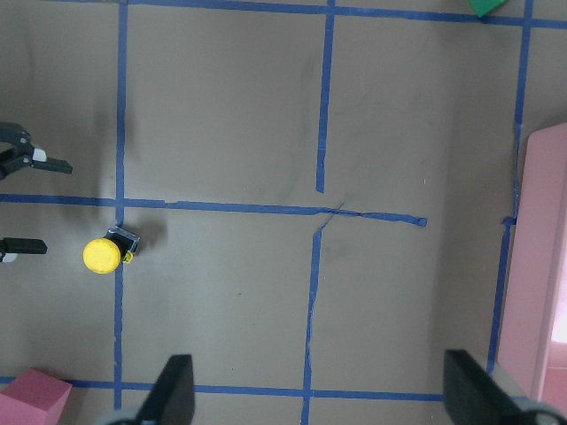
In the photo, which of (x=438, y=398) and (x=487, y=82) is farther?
(x=438, y=398)

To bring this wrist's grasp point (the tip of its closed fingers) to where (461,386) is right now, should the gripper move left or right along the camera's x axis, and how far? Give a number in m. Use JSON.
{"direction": "right", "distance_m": 0.044}

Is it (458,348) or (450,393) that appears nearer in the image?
(450,393)

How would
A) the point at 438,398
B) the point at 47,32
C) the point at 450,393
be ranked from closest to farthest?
the point at 450,393 < the point at 47,32 < the point at 438,398

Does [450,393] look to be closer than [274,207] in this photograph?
Yes

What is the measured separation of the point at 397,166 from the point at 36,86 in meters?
0.44

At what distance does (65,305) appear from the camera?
0.52 metres

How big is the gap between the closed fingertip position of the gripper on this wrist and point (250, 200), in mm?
355

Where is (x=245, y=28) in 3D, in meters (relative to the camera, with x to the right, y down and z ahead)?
(-0.046, -0.218, 0.483)

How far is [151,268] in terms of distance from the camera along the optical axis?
0.51m

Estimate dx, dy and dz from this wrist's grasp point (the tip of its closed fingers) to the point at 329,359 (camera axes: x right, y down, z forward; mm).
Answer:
(44, 129, 364)

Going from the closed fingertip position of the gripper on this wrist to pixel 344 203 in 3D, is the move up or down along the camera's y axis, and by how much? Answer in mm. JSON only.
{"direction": "up", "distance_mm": 71}

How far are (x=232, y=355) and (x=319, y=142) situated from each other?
0.29 metres

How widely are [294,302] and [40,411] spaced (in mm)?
318

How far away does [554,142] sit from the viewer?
1.452ft

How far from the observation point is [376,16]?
483mm

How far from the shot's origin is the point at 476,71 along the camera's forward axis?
491 mm

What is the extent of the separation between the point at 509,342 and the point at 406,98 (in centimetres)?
32.1

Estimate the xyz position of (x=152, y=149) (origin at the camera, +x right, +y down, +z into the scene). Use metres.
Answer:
(-0.159, -0.078, 0.496)

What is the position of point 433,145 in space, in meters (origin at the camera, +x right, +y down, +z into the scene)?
(0.181, -0.083, 0.500)

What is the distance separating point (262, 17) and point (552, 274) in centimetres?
42.7

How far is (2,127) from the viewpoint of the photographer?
362 mm

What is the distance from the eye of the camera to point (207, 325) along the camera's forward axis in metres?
0.52

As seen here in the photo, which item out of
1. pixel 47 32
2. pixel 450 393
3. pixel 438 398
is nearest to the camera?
pixel 450 393

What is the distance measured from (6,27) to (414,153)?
0.51m

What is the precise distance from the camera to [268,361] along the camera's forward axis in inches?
20.61

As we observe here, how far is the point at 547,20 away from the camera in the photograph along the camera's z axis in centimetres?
48.6
